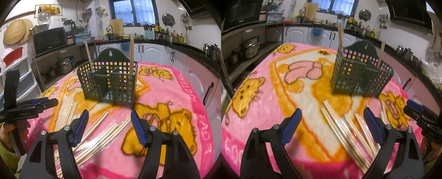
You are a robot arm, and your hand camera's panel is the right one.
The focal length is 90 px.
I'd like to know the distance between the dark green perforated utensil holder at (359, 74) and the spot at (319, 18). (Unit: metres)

1.862 m

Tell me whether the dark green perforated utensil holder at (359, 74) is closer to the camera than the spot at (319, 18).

yep

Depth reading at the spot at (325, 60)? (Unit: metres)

0.406 m

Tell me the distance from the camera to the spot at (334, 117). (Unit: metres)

0.180 m

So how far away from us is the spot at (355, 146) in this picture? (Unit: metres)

0.134 m

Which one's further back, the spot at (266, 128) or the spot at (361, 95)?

the spot at (361, 95)

